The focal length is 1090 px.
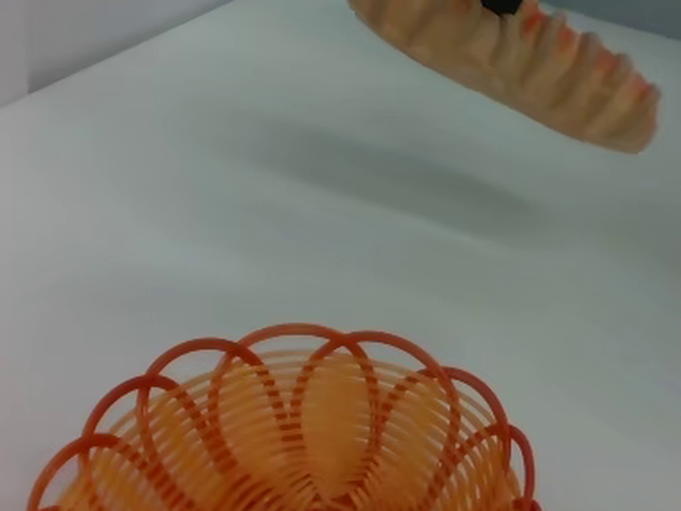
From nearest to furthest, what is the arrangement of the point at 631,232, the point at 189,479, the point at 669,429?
the point at 189,479 < the point at 669,429 < the point at 631,232

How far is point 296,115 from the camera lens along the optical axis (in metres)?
0.619

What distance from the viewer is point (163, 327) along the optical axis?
0.432 metres

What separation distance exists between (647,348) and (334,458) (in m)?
0.171

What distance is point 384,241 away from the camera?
512 millimetres

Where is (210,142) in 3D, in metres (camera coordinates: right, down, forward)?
(-0.069, -0.060, 0.575)

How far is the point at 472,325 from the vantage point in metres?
0.462

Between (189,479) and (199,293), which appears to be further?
(199,293)

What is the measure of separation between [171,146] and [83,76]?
94mm

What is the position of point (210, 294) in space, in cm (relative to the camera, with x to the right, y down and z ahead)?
(-5.4, 1.6, 45.6)

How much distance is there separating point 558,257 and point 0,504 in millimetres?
284

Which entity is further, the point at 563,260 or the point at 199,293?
the point at 563,260

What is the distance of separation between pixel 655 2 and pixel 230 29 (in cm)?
38.8

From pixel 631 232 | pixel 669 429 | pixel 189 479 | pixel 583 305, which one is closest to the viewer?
pixel 189 479

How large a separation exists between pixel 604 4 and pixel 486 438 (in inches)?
24.93

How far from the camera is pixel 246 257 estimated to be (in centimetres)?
48.4

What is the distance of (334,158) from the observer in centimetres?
57.8

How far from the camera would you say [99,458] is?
310 mm

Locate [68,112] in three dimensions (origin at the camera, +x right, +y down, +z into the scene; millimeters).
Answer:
(-145, -77, 581)

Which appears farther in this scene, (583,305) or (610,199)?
(610,199)

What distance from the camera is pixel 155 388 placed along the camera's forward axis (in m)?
0.341

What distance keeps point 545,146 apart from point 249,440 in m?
0.333

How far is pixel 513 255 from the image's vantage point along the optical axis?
517mm
